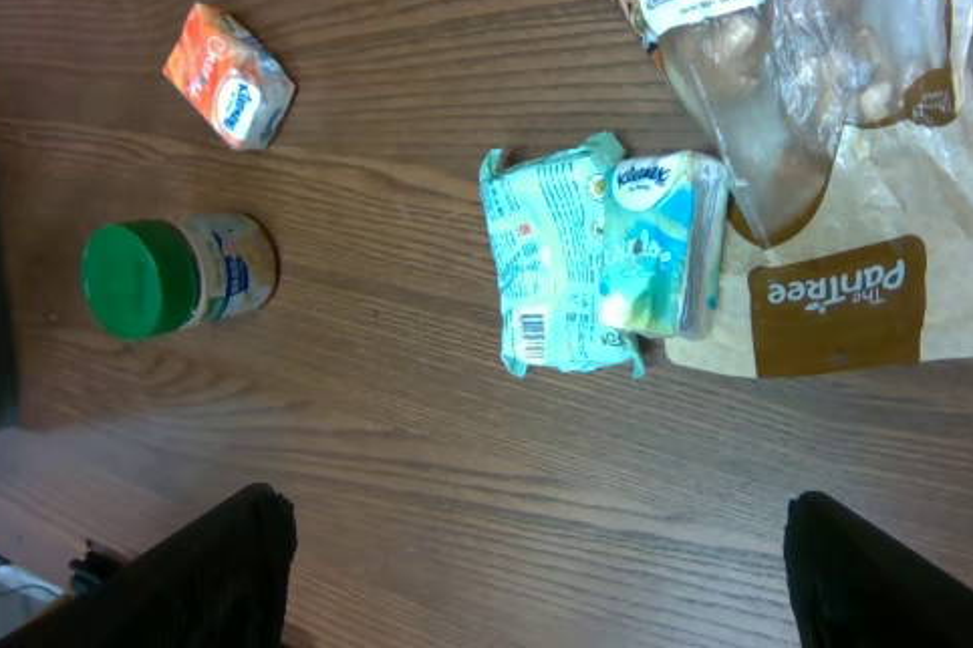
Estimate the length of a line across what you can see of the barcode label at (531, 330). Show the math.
Actual size ≈ 2.8 cm
Opposite edges: (531, 310), (531, 363)
Size in pixels = 363 - 310 = 53 px
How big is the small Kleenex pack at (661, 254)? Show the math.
Actual size ≈ 7.5 cm
Opposite edges: (652, 337), (672, 155)
Size in pixels = √((672 - 652)² + (337 - 155)²) = 183 px
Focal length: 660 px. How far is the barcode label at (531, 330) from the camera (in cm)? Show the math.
Depth = focal length × actual size / size in pixels = 660 × 2.8 / 53 = 34.9 cm
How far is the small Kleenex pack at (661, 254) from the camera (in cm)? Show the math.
Depth = focal length × actual size / size in pixels = 660 × 7.5 / 183 = 27.0 cm
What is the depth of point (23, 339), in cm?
55.6
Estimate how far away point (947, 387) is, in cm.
28.3
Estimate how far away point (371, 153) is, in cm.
38.1
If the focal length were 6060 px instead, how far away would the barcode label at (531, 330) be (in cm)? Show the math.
Depth = focal length × actual size / size in pixels = 6060 × 2.8 / 53 = 320.2 cm
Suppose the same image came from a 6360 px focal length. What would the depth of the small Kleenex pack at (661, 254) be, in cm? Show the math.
Depth = focal length × actual size / size in pixels = 6360 × 7.5 / 183 = 260.7 cm
